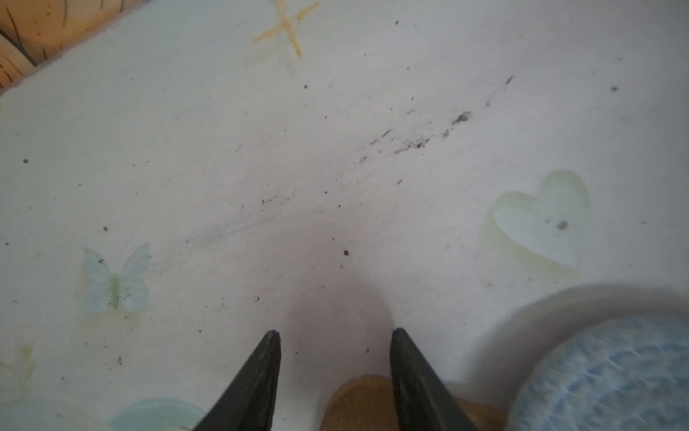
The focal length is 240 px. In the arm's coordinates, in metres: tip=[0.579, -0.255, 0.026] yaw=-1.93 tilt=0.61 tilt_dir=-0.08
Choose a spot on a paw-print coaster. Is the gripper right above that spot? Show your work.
Paw-print coaster: pixel (358, 403)
Where the gripper would land: (337, 340)
Error right in the image: about 0.009 m
Error up in the image: about -0.021 m
Image right, in the arm's axes = (cos(yaw), sin(yaw)) = (cos(-1.93), sin(-1.93)) = (-0.352, -0.936)
Image up, in the arm's axes = (-sin(yaw), cos(yaw)) = (0.936, -0.352)
Move = error right * image right + error up * image up = 0.009 * (-0.352, -0.936) + (-0.021) * (0.936, -0.352) = (-0.023, -0.001) m
New position = tip + move = (0.579, -0.255) + (-0.023, -0.001) = (0.556, -0.256) m
Distance to move = sqrt((-0.023)^2 + (-0.001)^2) = 0.023 m
Lined up (within 0.02 m)? 0.023 >= 0.02, so no
